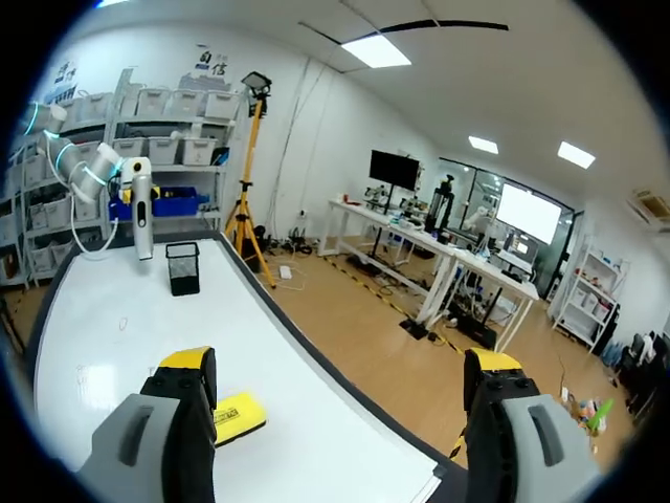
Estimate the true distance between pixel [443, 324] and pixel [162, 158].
~2.95 meters
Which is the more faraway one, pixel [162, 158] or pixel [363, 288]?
The farther one is pixel [363, 288].
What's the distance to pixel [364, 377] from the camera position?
That's 1.22 meters.
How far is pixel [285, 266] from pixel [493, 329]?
2.46 meters
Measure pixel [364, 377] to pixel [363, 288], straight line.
It comes to 1.16 meters.
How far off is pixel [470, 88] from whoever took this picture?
It's about 1.86 meters away.
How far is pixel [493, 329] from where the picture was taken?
Approximately 1.98 meters.
